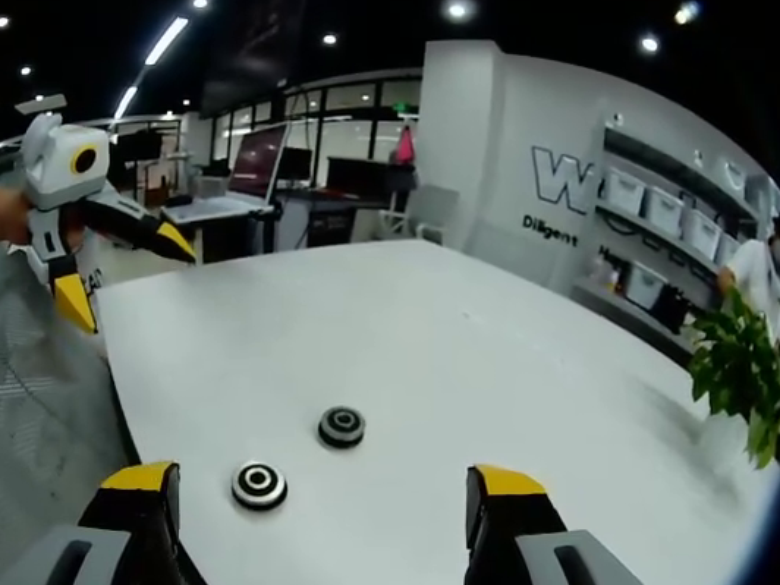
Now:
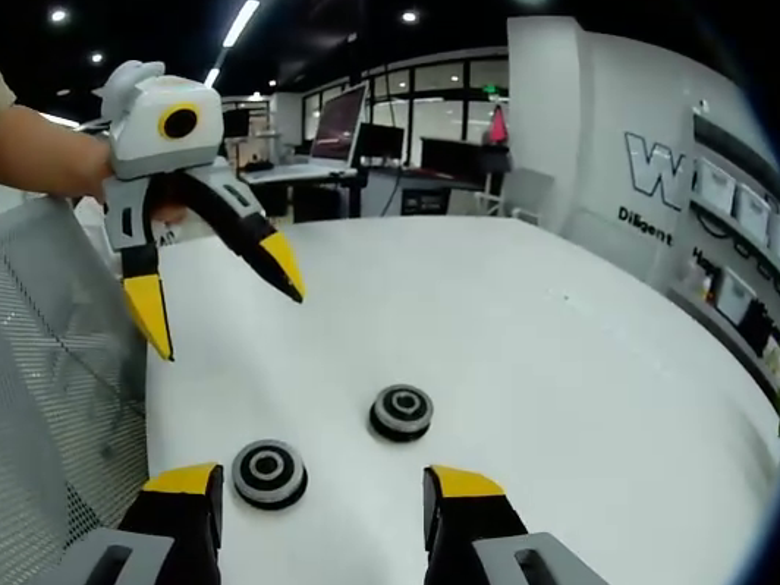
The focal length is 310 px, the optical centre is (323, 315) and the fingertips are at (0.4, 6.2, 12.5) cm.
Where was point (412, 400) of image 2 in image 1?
[349, 418]
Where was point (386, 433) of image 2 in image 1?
[332, 442]
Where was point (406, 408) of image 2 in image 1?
[345, 423]
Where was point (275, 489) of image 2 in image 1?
[266, 495]
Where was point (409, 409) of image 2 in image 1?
[348, 424]
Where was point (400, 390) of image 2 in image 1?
[339, 411]
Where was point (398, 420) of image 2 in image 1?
[340, 432]
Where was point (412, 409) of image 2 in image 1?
[350, 424]
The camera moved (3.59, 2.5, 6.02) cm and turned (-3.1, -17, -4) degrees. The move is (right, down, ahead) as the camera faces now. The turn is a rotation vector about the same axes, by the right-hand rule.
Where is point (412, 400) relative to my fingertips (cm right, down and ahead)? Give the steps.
In image 1: (349, 418)
Lens distortion: too large to triangulate
Depth by eye ≈ 20.4 cm
Right of the camera ≈ 6.2 cm
Down from the camera ≈ 6.0 cm
From the fingertips = (right, down, depth) − fingertips = (6.2, 6.0, 20.4) − (0.4, 6.2, 12.5) = (5.8, -0.2, 7.9) cm
Between the fingers? no
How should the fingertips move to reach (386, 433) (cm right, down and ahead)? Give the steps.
In image 1: (332, 442)
Lens distortion: too large to triangulate
Depth by eye ≈ 19.4 cm
Right of the camera ≈ 4.2 cm
Down from the camera ≈ 7.9 cm
From the fingertips = (right, down, depth) − fingertips = (4.2, 7.9, 19.4) − (0.4, 6.2, 12.5) = (3.8, 1.7, 6.9) cm
Between the fingers? no
